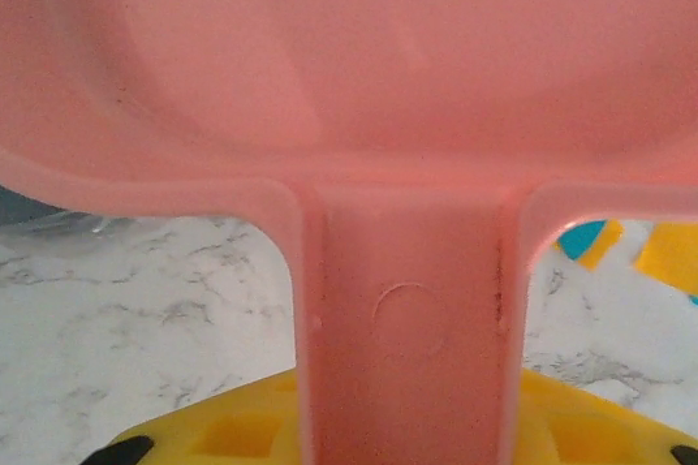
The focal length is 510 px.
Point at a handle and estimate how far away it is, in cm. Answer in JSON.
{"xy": [410, 283], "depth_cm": 5.7}
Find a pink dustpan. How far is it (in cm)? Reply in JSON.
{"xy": [413, 98], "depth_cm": 9.0}
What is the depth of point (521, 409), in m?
0.071
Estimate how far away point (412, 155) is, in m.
0.090
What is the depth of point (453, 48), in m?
0.089
